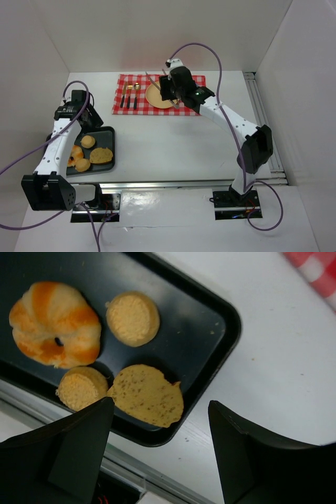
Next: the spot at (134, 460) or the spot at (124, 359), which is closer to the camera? the spot at (124, 359)
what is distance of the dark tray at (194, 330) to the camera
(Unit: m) 0.284 metres
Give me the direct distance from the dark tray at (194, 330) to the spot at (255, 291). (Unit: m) 0.093 metres
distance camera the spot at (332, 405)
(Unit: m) 0.325 metres
